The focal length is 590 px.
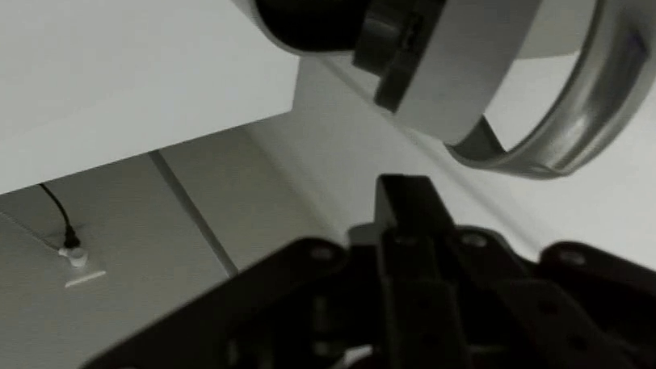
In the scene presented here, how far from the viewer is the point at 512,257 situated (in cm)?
12.5

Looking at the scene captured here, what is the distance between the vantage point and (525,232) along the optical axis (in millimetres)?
759

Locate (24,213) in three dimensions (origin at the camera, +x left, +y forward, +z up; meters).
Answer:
(0.527, 1.015, -0.050)

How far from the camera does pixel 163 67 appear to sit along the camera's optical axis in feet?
1.941

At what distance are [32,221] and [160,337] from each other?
1033 millimetres

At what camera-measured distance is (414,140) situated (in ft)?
2.816

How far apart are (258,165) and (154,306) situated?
0.357m

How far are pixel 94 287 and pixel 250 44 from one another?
55.8 centimetres

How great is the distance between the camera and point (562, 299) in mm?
103

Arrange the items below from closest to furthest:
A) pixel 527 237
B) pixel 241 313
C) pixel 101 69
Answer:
pixel 241 313
pixel 101 69
pixel 527 237

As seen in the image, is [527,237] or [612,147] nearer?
[612,147]

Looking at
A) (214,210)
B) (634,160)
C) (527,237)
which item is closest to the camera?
(634,160)

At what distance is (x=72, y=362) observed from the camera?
908 millimetres

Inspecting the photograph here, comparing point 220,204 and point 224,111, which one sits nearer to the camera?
point 224,111

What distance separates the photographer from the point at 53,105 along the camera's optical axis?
55.1 cm

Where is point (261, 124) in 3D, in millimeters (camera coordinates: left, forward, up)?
(135, 1190, 122)

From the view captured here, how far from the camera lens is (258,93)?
0.695 meters

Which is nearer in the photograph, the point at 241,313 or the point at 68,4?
the point at 241,313

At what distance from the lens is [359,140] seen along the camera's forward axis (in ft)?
3.148

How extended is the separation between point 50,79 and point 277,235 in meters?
0.640

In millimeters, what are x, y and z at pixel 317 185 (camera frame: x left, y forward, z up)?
(21, 1111, -1)

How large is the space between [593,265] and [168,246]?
3.243ft

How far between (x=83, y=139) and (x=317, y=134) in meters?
0.508
